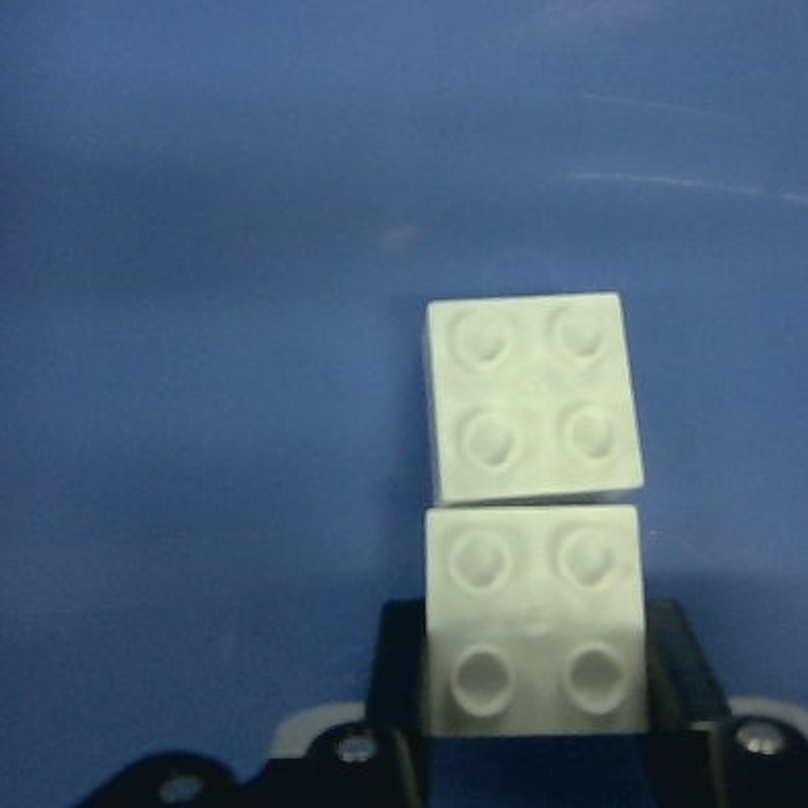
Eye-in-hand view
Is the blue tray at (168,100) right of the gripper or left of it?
left
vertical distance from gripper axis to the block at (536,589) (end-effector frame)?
0.7 inches up
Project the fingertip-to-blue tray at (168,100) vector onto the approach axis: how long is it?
1.2 inches
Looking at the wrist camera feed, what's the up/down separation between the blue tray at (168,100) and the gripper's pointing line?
3.7 inches up
